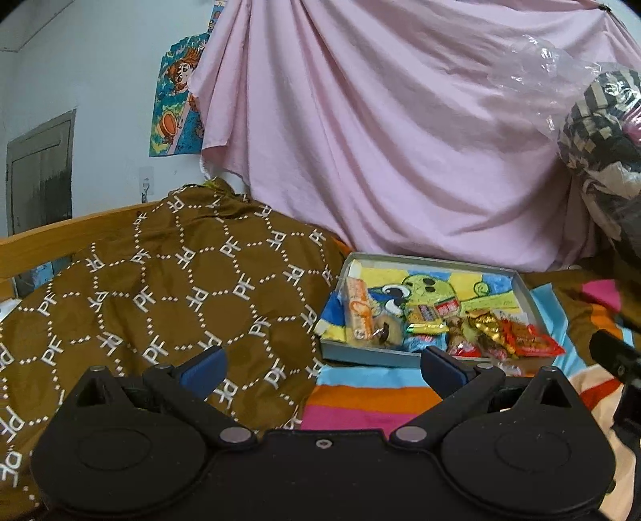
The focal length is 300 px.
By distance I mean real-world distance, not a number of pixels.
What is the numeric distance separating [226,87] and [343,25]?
0.30m

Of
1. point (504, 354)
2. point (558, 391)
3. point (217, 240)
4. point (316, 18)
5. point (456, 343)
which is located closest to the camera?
point (558, 391)

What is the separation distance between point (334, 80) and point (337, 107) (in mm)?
70

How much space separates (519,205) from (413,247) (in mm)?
265

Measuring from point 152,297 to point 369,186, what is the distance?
0.44m

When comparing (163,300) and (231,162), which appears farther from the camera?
(231,162)

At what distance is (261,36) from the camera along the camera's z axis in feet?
1.68

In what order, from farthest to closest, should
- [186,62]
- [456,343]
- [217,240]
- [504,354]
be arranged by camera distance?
1. [186,62]
2. [217,240]
3. [456,343]
4. [504,354]

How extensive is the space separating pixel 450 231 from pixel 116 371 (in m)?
0.60

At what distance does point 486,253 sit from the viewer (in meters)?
0.55

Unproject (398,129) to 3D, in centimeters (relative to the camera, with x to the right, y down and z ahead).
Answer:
(15.4, -30.2, 55.0)

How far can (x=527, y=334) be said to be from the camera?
370 millimetres

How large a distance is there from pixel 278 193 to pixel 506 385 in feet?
1.92

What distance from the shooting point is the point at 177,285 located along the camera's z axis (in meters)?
0.38

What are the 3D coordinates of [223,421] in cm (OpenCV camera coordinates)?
(-2.4, 3.5, 6.4)

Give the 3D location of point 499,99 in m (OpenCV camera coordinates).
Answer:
(0.395, -0.398, 0.500)

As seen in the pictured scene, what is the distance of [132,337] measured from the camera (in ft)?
0.97

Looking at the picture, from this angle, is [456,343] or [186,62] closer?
[456,343]

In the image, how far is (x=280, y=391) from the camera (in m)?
0.34

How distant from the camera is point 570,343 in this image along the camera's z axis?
1.157 feet

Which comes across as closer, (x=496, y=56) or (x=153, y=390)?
(x=153, y=390)

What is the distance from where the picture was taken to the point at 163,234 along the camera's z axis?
1.320ft

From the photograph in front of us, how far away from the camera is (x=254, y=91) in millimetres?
548
